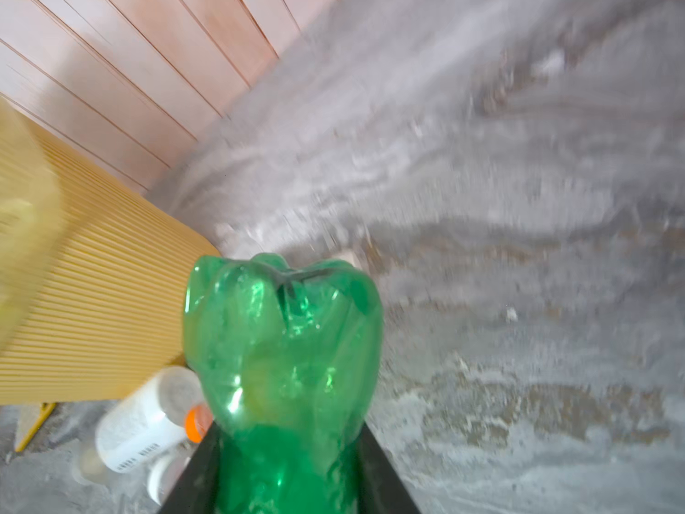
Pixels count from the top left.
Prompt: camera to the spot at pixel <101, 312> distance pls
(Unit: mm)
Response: The depth is 244 mm.

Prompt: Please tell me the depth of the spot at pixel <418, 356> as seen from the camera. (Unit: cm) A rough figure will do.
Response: 24 cm or so.

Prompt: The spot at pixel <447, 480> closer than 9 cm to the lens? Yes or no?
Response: No

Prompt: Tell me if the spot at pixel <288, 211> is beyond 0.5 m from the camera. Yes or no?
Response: No

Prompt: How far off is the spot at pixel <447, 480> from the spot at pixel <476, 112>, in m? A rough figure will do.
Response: Just about 0.27 m.

